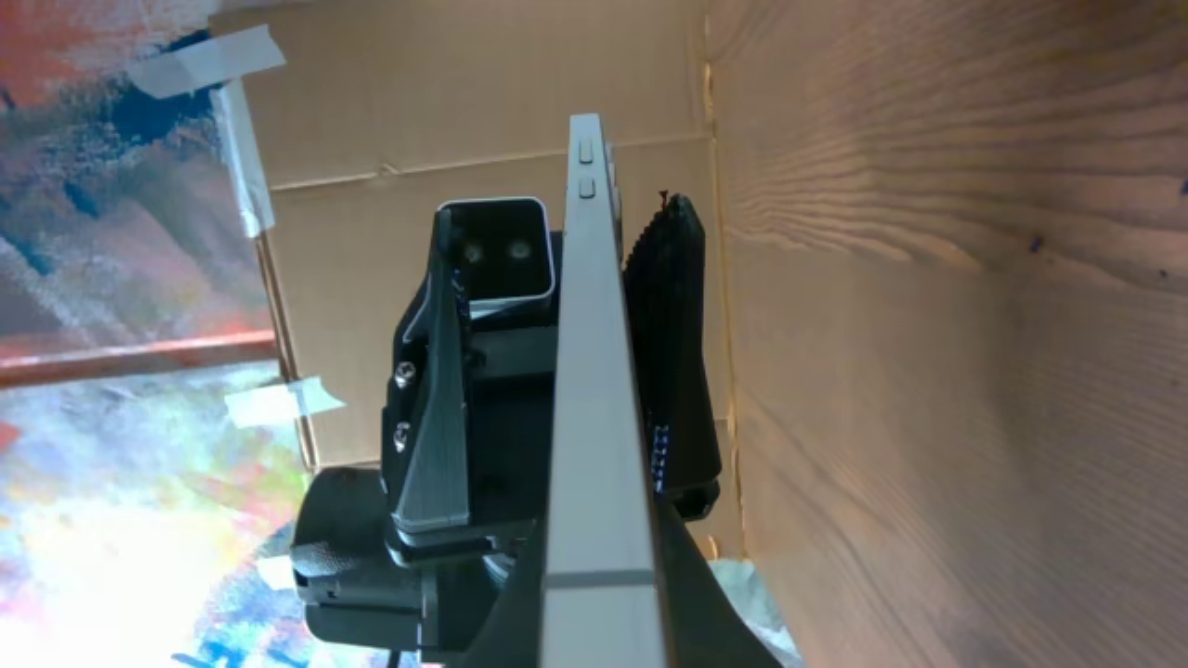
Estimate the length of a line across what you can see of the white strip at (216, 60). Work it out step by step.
Actual size ≈ 19.4 cm
Opposite edges: (134, 84), (275, 43)
Apparent size = √((275 - 134)² + (84 - 43)²) = 147 px
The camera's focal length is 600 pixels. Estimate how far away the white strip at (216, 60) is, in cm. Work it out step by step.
Depth = focal length × actual size / apparent size = 600 × 19.4 / 147 = 79.2 cm
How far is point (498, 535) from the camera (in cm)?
15.7
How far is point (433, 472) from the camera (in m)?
0.155
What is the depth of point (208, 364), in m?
0.839
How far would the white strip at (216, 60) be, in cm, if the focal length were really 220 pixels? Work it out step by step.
Depth = focal length × actual size / apparent size = 220 × 19.4 / 147 = 29.0 cm
